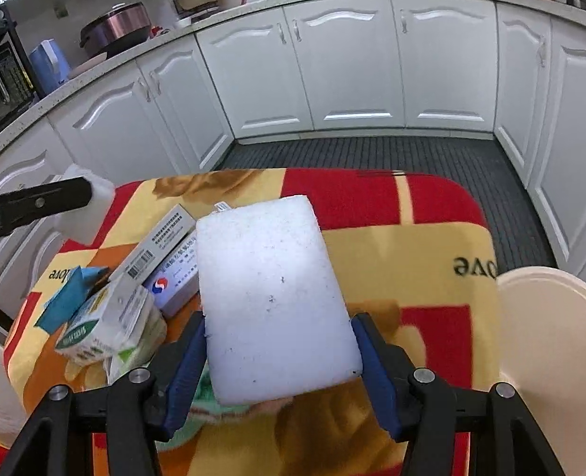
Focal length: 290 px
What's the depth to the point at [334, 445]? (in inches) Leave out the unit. 5.7
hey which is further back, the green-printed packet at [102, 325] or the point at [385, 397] green-printed packet at [102, 325]
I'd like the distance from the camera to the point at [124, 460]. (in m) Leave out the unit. 0.040
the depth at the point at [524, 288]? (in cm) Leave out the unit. 25.7
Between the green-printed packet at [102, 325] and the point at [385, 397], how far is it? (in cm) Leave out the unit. 18.0
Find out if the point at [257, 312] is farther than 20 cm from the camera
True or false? False
